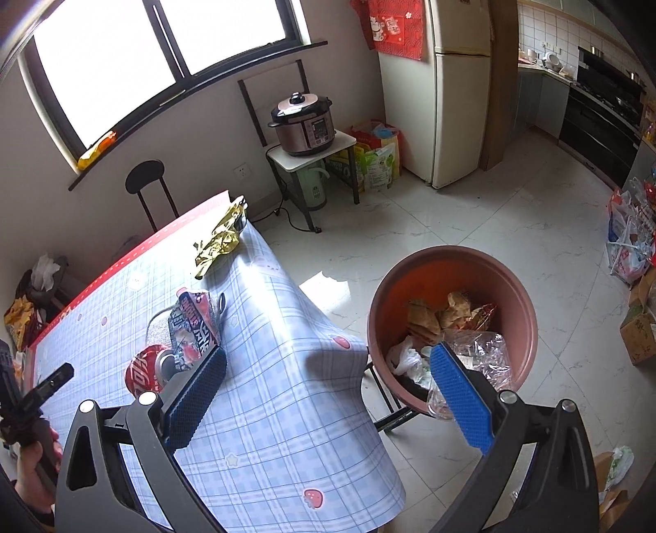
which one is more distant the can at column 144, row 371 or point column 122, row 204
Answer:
point column 122, row 204
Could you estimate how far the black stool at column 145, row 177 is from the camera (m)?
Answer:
~0.867 m
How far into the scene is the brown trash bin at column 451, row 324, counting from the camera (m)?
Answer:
~0.371 m
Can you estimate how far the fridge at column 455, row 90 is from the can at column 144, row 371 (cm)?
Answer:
~151.3 cm
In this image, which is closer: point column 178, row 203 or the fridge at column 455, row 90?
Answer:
the fridge at column 455, row 90
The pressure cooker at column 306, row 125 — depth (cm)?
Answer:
~94.4 cm
